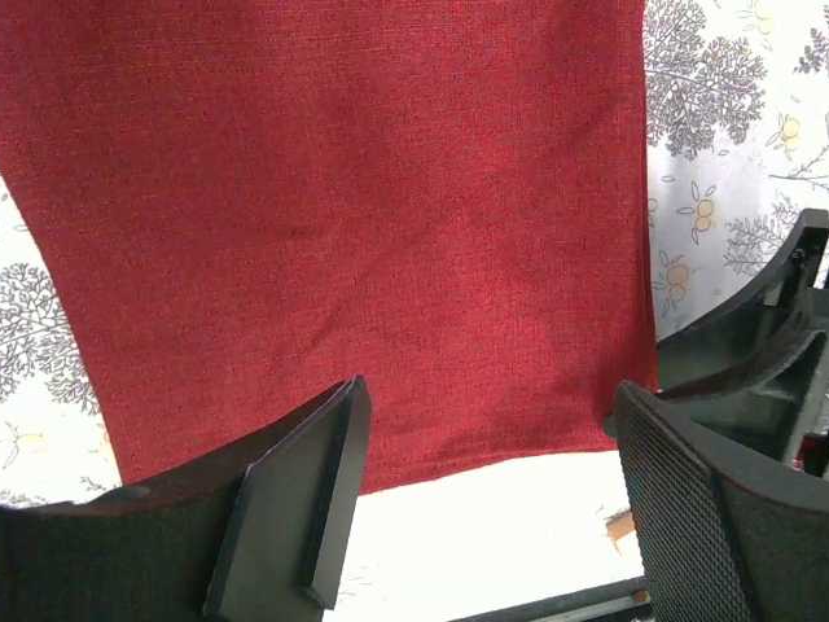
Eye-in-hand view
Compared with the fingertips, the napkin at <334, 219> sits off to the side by 0.066 m left.
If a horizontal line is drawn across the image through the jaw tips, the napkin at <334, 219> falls above it.
